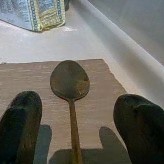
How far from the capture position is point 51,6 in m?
0.340

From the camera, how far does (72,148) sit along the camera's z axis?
150 mm

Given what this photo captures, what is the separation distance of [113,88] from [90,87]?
0.082ft

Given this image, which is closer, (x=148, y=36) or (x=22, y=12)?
(x=148, y=36)

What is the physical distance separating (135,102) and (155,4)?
151 mm

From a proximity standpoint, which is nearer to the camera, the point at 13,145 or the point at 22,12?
the point at 13,145

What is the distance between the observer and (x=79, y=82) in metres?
0.213

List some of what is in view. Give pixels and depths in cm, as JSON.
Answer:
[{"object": "white counter wall", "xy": [145, 28], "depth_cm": 22.4}, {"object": "dark spoon", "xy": [70, 87], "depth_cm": 20.6}]

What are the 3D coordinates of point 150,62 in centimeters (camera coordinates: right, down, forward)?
(6.8, -2.0, 21.0)

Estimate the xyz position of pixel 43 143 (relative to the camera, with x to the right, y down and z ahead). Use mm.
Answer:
(-29, 47, 152)

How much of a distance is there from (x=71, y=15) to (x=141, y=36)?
0.719 ft

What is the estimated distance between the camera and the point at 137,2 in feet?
0.774

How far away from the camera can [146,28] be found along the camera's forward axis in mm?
222

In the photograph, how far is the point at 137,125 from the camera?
8.3cm

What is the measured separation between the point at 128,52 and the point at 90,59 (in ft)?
0.161

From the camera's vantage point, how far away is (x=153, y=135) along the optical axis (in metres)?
0.072

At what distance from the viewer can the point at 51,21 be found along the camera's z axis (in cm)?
35.0

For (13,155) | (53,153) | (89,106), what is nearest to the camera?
(13,155)
